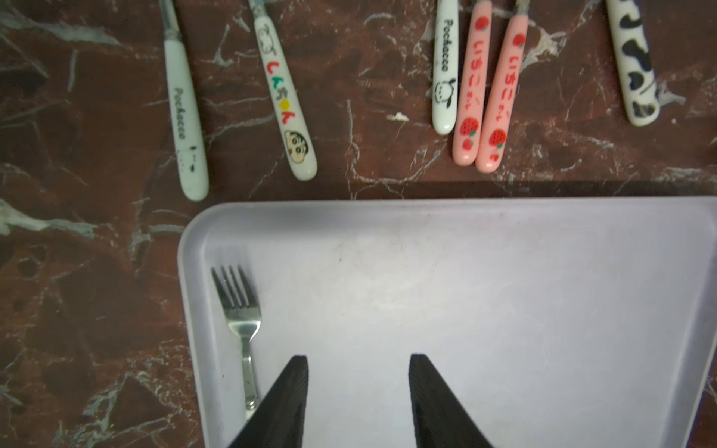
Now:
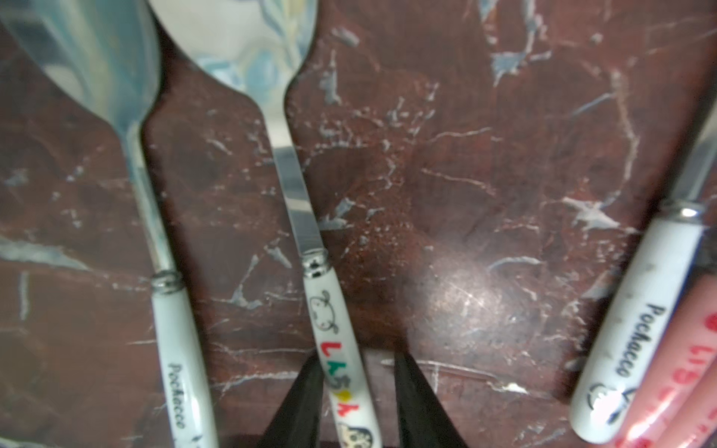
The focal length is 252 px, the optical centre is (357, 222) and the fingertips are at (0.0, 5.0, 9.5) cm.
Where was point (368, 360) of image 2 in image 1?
[305, 103]
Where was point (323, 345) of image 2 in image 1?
[268, 65]
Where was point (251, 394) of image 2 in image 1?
[229, 143]
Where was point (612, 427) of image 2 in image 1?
[450, 110]
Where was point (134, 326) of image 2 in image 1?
[149, 90]
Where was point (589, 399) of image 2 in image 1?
[436, 97]
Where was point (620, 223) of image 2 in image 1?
out of view
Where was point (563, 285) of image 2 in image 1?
[408, 32]
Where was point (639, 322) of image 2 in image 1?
[444, 33]
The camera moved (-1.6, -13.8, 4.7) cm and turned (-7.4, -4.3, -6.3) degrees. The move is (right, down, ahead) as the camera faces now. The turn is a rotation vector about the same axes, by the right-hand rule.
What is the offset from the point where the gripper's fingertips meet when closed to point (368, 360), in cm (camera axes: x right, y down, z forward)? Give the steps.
Match in image 1: (305, 103)
Lens distortion: small
Without the rotation = (305, 103) rotated by (7.4, 4.3, 6.3) degrees = (337, 58)
Disparity in y = 58 − 360 = -302 px
Pixels from centre = 58 − 222 = -164 px
Depth = (focal length × move down − pixels from centre × move ahead) / disparity = (252 × (-13.8) − (-164) × 4.7) / (-302) = (-3477.6 − (-770.8)) / (-302) = -2706.8 / (-302) = 9.0 cm
Right of the camera ≈ 0.4 cm
Down from the camera ≈ 4.6 cm
Offset = (right, down, depth) − fingertips = (0.4, 4.6, 9.0) − (0.0, 5.0, 9.5) = (0.4, -0.4, -0.5) cm
Between the fingers? yes
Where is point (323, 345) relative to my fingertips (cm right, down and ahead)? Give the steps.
Match in image 1: (268, 65)
Lens distortion: small
Without the rotation = (268, 65) rotated by (7.4, 4.3, 6.3) degrees = (302, 11)
Disparity in y = 11 − 345 = -334 px
Pixels from centre = 11 − 222 = -211 px
Depth = (focal length × move down − pixels from centre × move ahead) / disparity = (252 × (-13.8) − (-211) × 4.7) / (-334) = (-3477.6 − (-991.7)) / (-334) = -2485.9 / (-334) = 7.4 cm
Right of the camera ≈ -1.0 cm
Down from the camera ≈ 3.4 cm
Offset = (right, down, depth) − fingertips = (-1.0, 3.4, 7.4) − (0.0, 5.0, 9.5) = (-1.0, -1.6, -2.1) cm
Between the fingers? no
